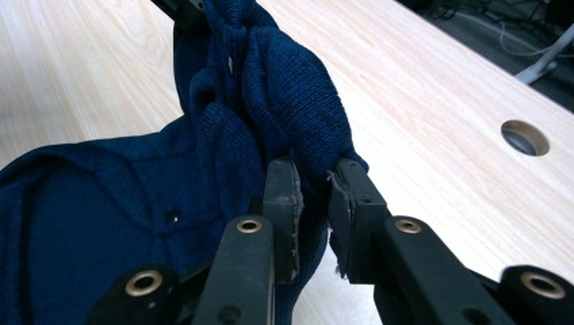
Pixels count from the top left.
Measured from the camera, the spot at pixel (x=412, y=157) is 29.5 cm away.
Measured from the camera, the spot at pixel (x=326, y=253) is 23.7 cm away.
Measured from the camera, the spot at pixel (x=535, y=79) is 138.9 cm away.
Measured from the camera, the spot at pixel (x=375, y=16) is 43.1 cm away.
Measured from the camera, the spot at pixel (x=512, y=182) is 28.8 cm away.
Measured from the camera, the spot at pixel (x=377, y=26) is 41.8 cm away.
The range from the camera to the spot at pixel (x=516, y=301) is 5.3 cm.
